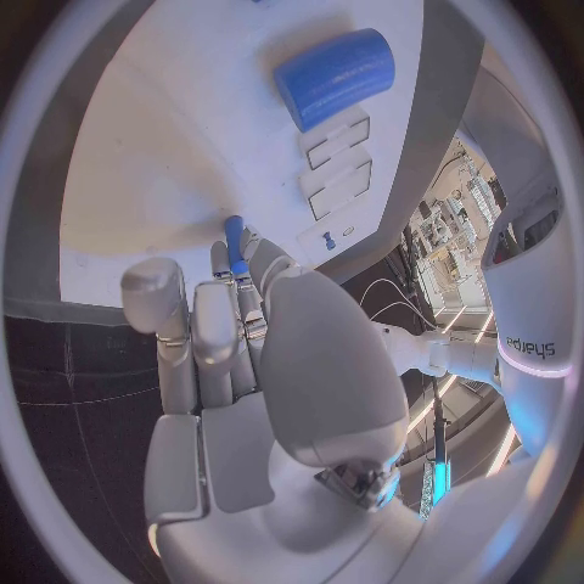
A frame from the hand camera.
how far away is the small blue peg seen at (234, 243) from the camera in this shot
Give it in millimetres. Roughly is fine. 127
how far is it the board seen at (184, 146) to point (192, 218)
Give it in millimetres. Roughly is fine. 56
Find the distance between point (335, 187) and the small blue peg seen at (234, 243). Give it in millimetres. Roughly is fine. 100
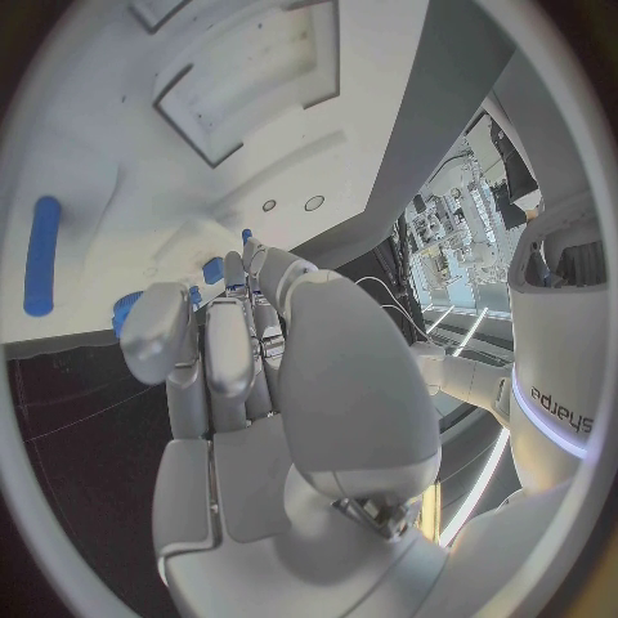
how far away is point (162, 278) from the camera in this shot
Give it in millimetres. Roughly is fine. 149
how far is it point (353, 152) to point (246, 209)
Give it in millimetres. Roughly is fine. 100
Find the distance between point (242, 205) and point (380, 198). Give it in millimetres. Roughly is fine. 217
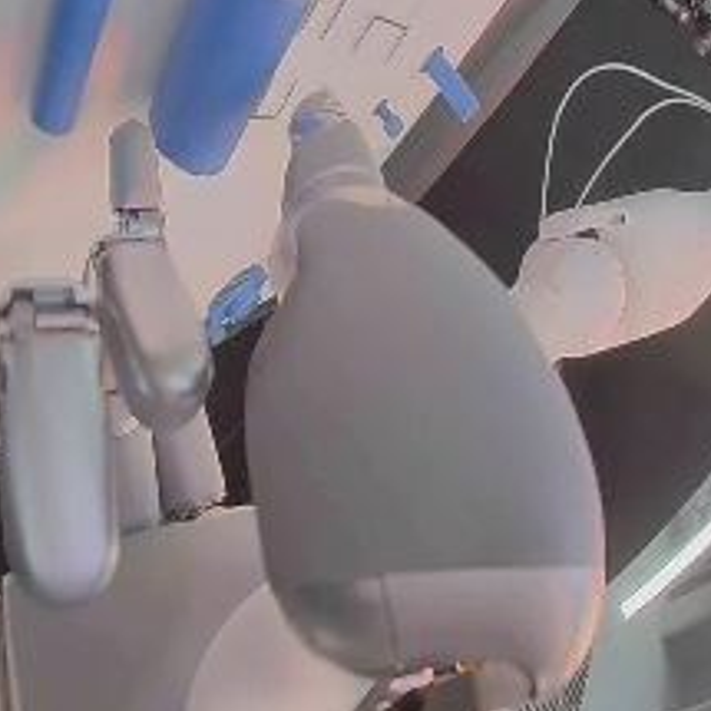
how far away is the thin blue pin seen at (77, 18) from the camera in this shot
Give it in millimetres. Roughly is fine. 74
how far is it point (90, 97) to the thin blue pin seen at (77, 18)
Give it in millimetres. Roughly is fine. 43
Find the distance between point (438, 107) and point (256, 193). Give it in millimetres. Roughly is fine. 260
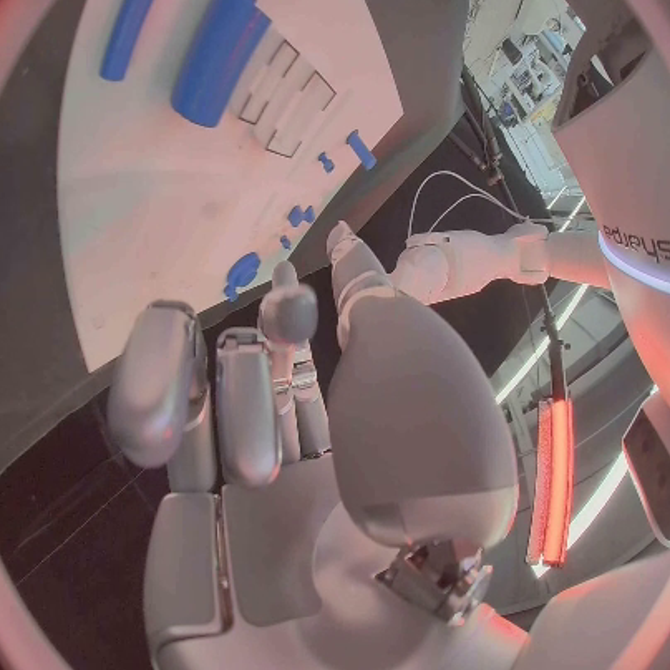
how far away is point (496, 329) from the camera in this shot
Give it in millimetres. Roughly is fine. 941
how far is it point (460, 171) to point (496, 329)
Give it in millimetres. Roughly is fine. 651
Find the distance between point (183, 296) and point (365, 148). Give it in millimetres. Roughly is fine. 288
